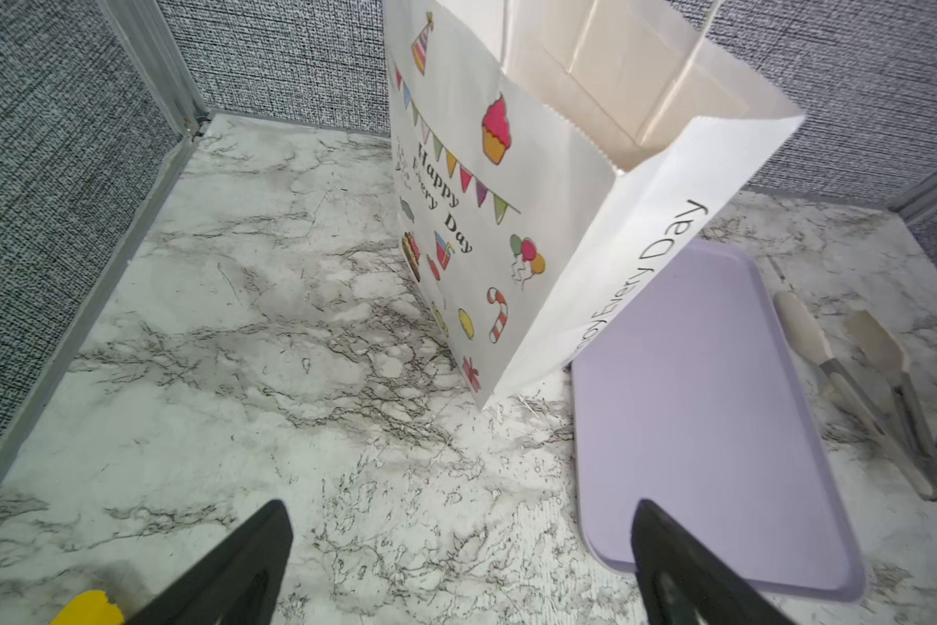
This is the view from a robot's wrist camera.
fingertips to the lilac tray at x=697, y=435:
37 centimetres
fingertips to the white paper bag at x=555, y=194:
4 centimetres right, 7 centimetres up, 9 centimetres forward
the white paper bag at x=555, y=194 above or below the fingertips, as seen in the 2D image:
above
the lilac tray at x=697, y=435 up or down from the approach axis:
down
